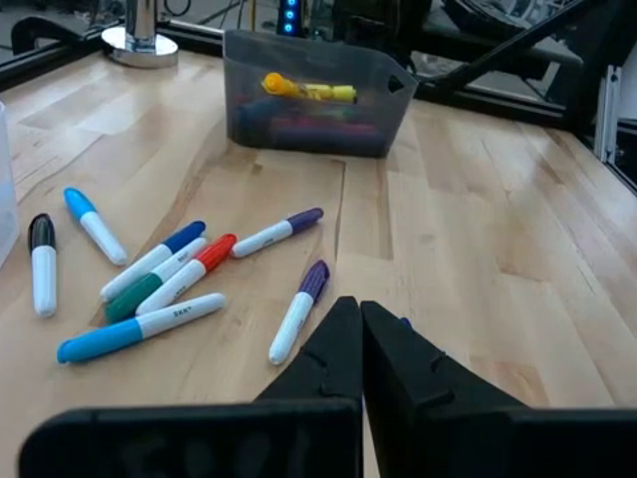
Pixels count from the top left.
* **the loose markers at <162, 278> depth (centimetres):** 22.3
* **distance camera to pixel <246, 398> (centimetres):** 18.0
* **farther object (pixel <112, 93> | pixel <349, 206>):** pixel <112, 93>
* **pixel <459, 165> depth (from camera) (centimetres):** 43.5
